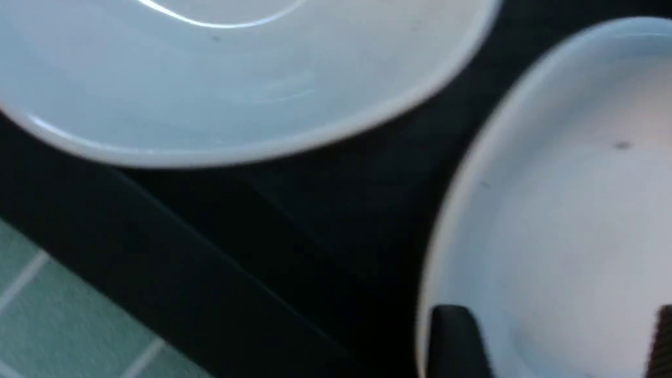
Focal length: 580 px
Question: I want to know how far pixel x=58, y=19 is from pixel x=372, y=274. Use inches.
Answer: Approximately 3.9 inches

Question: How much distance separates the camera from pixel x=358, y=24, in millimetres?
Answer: Approximately 138 millimetres

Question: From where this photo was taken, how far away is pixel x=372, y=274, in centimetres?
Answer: Approximately 16.4 centimetres

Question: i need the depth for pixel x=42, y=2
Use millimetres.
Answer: Approximately 128 millimetres

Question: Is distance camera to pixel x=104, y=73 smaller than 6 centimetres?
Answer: No

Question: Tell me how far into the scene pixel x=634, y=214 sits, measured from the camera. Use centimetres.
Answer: Approximately 16.2 centimetres

